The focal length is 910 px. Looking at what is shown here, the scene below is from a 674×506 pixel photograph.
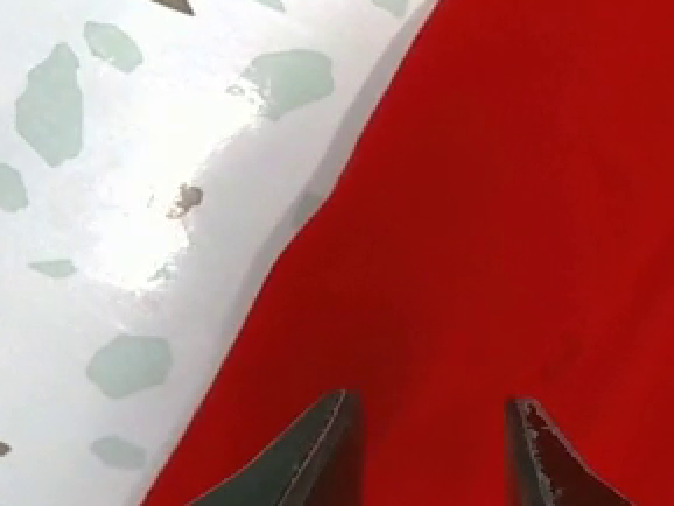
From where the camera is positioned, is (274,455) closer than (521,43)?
Yes

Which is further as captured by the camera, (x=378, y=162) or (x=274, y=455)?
(x=378, y=162)

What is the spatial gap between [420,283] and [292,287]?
0.086 ft

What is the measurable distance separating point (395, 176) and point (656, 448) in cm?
8.3

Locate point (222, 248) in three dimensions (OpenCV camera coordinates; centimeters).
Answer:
(-2.2, -0.1, 18.9)

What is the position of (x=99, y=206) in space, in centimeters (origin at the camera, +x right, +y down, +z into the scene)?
(-4.6, -0.9, 18.8)

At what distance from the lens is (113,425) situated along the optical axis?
199 mm

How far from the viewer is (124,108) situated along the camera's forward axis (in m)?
0.183

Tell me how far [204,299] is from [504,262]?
0.203ft

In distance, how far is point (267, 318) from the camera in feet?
0.625

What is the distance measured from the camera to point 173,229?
18.9 cm

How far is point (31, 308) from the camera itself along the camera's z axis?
19.4cm

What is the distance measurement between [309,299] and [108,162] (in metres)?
0.047

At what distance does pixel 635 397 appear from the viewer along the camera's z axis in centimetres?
19.0

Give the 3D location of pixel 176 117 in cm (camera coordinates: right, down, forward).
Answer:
(-3.0, -2.6, 18.3)

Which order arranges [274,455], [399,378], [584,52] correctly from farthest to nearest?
1. [399,378]
2. [584,52]
3. [274,455]

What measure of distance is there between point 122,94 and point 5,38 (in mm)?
23

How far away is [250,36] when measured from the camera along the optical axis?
17.9 cm

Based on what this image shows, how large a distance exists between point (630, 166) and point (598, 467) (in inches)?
2.63

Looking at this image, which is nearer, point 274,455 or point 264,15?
point 274,455

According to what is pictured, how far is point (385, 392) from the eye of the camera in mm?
194

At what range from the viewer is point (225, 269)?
19.0 cm

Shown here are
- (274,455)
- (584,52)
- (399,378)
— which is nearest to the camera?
(274,455)
